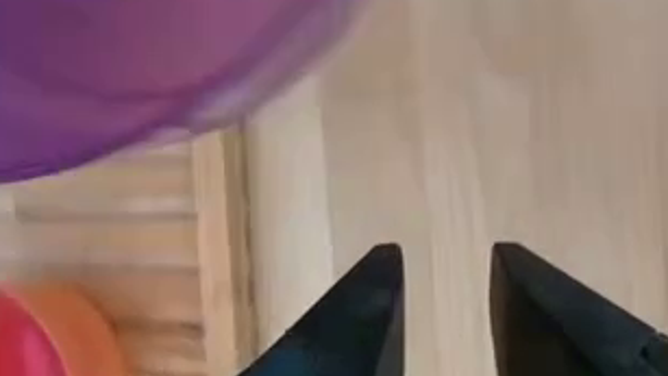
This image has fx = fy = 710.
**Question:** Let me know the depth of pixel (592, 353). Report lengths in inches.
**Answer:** 2.7

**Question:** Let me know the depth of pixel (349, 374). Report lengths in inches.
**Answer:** 2.6

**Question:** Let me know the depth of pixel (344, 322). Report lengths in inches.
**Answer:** 3.1

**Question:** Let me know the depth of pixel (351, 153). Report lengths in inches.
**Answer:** 12.4

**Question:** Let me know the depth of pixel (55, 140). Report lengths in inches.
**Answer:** 5.0

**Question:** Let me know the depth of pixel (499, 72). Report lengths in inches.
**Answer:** 11.2

